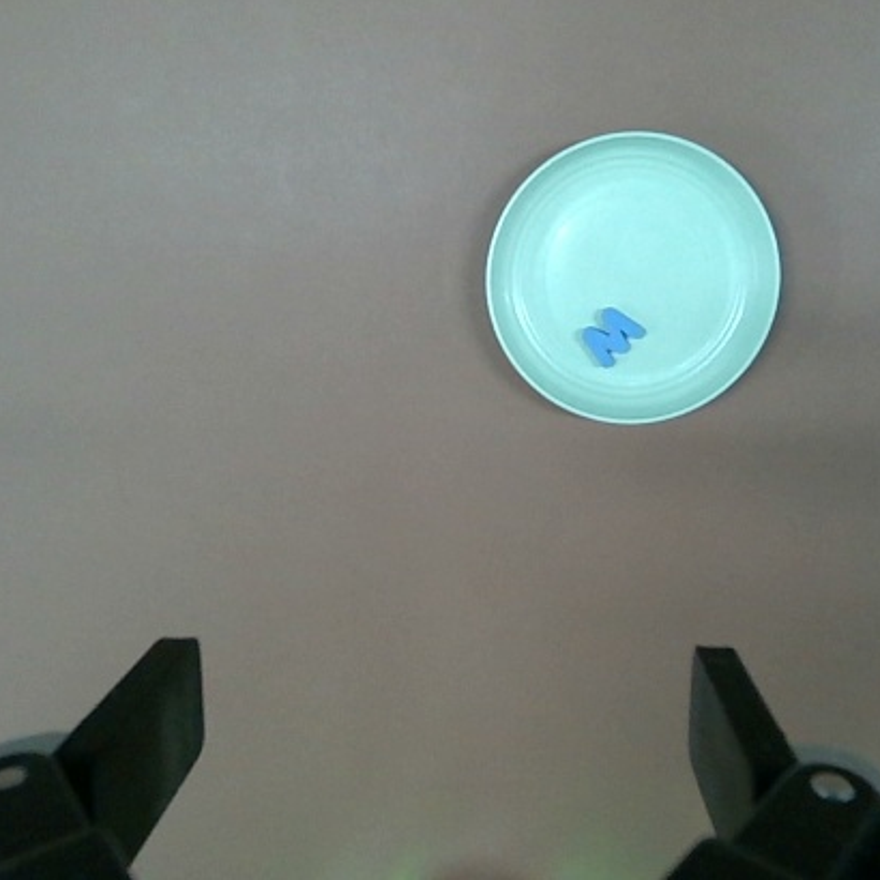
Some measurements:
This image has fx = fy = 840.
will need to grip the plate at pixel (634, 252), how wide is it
About 19.7 cm, judging by the image.
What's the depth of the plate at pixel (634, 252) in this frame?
It's about 58.6 cm away.
